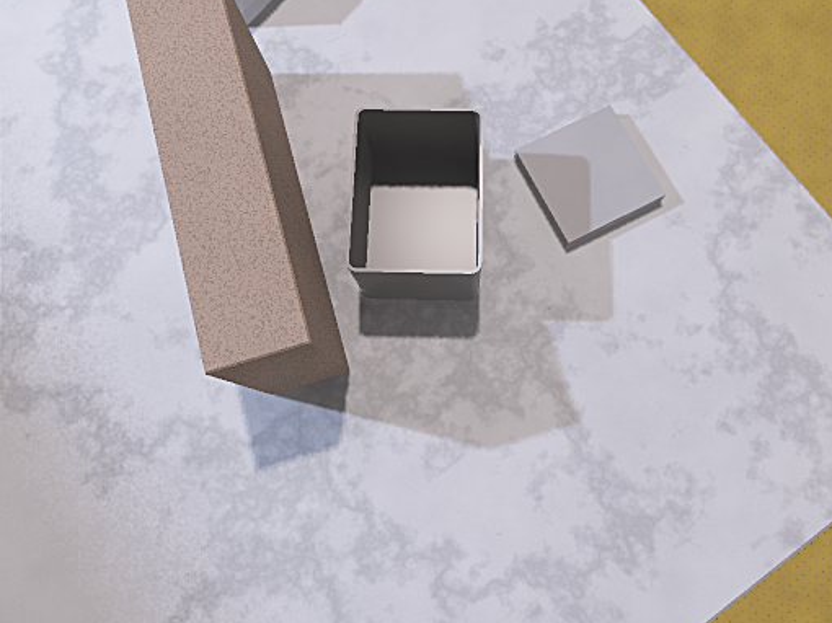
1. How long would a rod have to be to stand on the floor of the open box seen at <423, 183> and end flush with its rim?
0.05 m.
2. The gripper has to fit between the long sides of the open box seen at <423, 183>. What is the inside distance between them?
0.06 m.
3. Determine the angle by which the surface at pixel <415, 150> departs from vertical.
2 degrees.
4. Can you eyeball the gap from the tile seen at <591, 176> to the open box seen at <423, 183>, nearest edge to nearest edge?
0.02 m.
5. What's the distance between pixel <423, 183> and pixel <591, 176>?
0.09 m.
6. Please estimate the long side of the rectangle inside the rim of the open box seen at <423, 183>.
0.08 m.
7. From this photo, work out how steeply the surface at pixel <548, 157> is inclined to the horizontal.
0 degrees.
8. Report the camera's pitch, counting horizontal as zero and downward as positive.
78 degrees.
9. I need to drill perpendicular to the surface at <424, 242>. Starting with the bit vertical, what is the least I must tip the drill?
0 degrees.
